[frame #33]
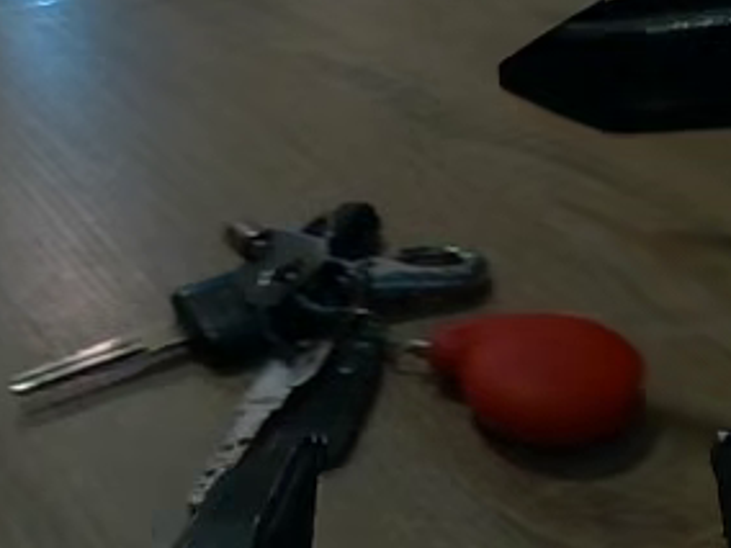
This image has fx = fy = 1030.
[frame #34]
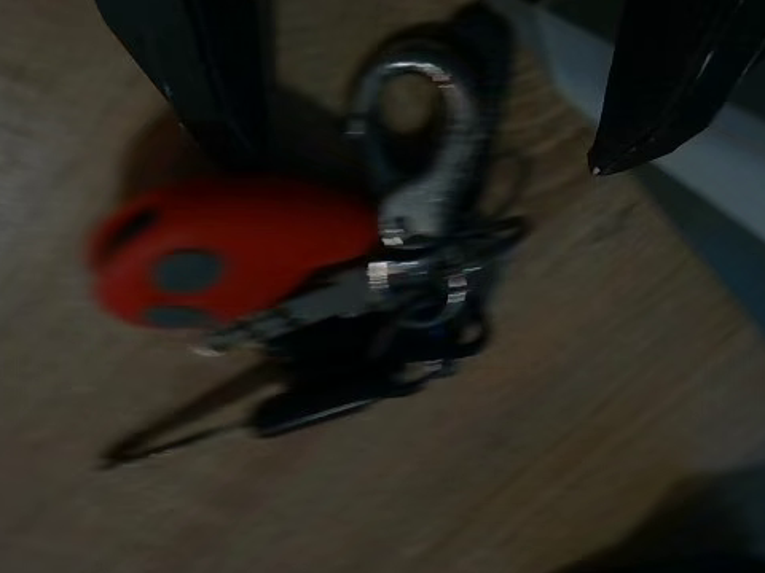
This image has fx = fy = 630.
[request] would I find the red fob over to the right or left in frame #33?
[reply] right
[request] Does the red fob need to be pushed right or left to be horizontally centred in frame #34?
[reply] right
